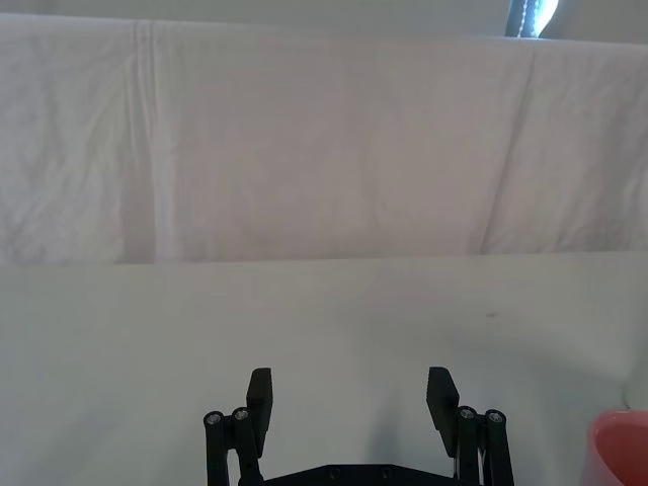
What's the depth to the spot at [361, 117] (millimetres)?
It's 540mm away.
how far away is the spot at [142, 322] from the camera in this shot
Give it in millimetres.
Estimated at 432mm.
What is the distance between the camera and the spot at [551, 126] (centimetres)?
Somewhere near 58.0cm.
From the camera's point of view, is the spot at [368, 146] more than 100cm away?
no
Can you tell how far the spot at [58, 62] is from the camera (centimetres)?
46.8cm from the camera.
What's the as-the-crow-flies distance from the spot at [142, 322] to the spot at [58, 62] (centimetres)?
Looks like 32.3cm.
